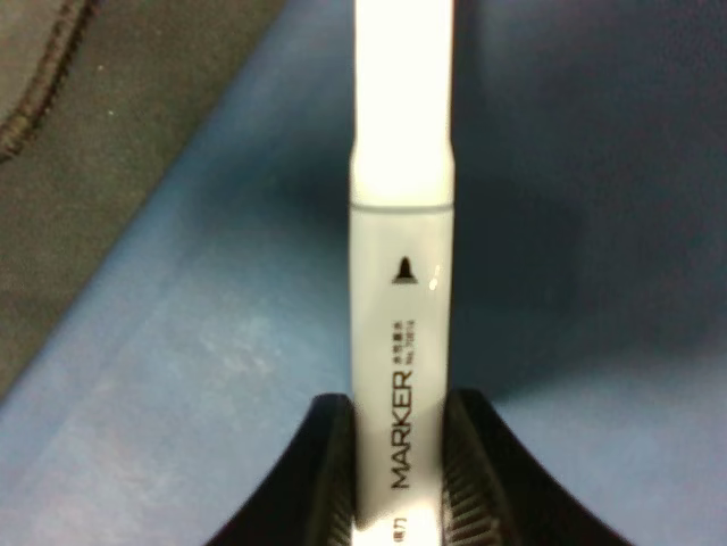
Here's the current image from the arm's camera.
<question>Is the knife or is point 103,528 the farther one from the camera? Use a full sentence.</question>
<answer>I can't find the knife in this picture.</answer>
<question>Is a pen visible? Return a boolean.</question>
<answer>True</answer>
